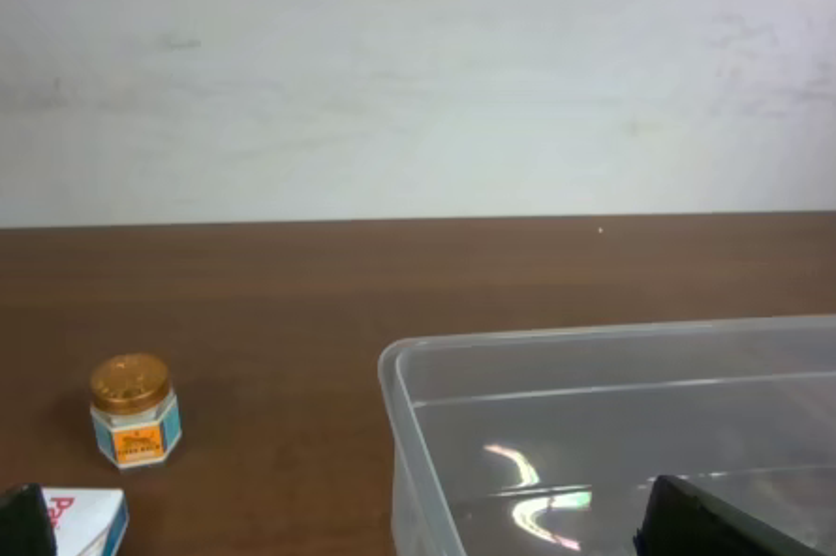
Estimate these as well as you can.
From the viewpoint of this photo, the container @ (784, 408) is 13.0 inches away.
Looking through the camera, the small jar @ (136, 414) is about 12.0 inches away.
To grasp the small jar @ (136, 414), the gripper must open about 1.6 inches.
